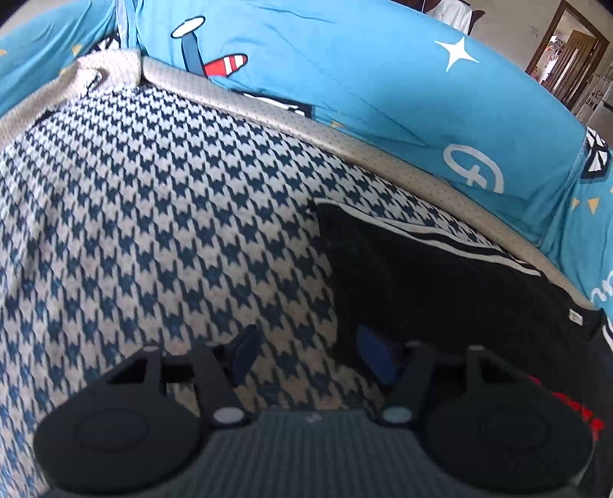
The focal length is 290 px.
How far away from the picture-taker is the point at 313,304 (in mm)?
193

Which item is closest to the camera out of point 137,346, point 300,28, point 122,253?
point 137,346

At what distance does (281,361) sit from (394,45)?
0.312 metres

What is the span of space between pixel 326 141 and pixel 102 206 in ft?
0.740

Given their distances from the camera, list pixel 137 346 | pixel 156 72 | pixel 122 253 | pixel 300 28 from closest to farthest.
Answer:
pixel 137 346 < pixel 122 253 < pixel 300 28 < pixel 156 72

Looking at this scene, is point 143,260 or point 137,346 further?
point 143,260

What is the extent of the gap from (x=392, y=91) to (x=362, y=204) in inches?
5.31

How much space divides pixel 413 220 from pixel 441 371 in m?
0.196

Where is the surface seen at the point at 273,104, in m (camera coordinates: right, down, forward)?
(-0.046, -0.186, 0.293)

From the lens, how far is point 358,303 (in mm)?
182

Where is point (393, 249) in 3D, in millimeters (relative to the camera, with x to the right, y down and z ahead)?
(62, -12, 215)

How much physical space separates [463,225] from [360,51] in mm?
217

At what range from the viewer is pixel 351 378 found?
17.2cm

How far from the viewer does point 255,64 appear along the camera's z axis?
0.934 ft

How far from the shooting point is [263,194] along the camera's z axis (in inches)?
9.08

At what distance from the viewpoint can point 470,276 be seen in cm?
22.3

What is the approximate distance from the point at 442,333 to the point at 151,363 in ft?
0.606

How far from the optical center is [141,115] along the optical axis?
9.94 inches

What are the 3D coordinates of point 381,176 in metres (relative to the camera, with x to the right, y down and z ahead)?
(0.071, -0.091, 0.279)

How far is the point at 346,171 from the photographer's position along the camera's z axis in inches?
10.59

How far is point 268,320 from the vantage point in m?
0.181

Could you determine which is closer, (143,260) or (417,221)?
(143,260)

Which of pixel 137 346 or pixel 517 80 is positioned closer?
pixel 137 346
